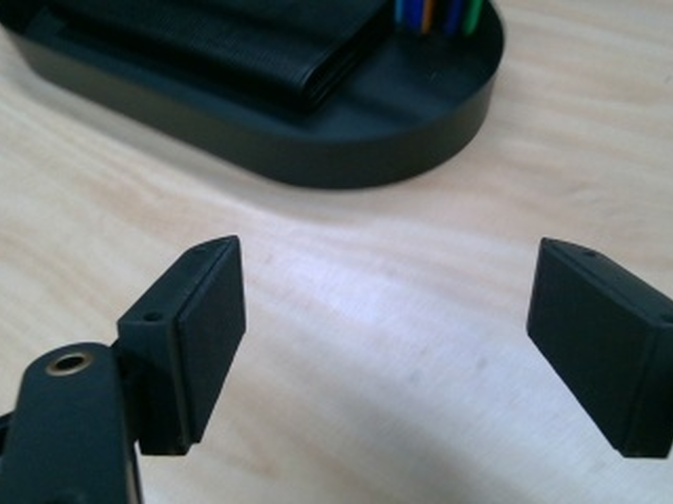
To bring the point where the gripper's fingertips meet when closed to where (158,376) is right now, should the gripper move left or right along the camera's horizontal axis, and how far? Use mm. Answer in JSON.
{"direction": "left", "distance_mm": 39}

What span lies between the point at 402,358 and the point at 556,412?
0.051 metres

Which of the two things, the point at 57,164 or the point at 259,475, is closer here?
the point at 259,475

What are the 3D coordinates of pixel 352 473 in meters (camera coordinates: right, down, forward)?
(0.005, 0.066, 0.136)

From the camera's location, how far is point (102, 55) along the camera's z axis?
264 millimetres

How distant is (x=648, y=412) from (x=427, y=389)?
0.272 ft

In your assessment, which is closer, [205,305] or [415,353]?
[205,305]

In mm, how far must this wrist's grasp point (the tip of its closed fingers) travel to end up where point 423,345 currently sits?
55

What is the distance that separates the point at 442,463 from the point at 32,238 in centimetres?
18.3

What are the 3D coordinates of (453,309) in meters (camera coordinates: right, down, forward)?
(0.042, 0.021, 0.164)

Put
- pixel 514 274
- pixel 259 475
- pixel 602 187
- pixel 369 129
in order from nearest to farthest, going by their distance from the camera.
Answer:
pixel 259 475 → pixel 514 274 → pixel 602 187 → pixel 369 129

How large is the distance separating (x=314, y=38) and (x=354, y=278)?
128 millimetres

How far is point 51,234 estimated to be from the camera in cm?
19.5

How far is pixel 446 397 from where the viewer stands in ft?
0.481

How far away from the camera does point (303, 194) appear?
0.652ft

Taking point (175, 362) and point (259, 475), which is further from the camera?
point (259, 475)

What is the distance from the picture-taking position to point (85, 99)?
0.245 meters

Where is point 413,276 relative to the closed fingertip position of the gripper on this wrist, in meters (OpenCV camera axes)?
(0.017, 0.003, 0.061)

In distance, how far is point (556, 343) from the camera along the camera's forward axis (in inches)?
3.63

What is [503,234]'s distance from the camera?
181 mm

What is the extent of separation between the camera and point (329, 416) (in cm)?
14.6

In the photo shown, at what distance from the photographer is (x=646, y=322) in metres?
0.068

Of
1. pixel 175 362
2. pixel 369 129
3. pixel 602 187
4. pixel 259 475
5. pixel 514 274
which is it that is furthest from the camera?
pixel 369 129

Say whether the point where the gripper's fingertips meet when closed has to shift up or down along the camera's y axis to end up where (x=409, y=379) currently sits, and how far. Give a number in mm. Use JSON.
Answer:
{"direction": "down", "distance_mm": 36}

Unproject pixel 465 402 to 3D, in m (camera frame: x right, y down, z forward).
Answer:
(0.042, 0.048, 0.145)

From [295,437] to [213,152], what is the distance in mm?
131

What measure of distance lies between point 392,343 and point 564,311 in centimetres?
7.6
